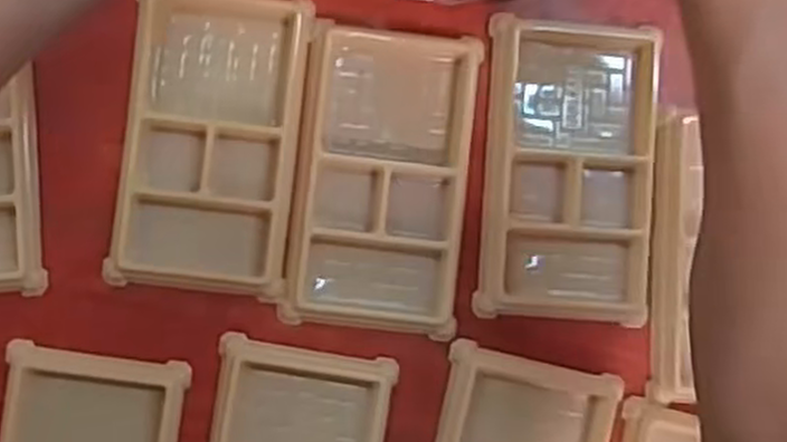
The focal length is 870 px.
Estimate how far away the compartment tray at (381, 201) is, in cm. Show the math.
Edge pixels: (395, 31), (363, 326)
Physical size ≈ 13.7 cm
Size in pixels = √((395 − 363)² + (326 − 31)²) = 297 px
Depth = focal length × physical size ÷ size in pixels = 870 × 13.7 ÷ 297 = 40.1 cm
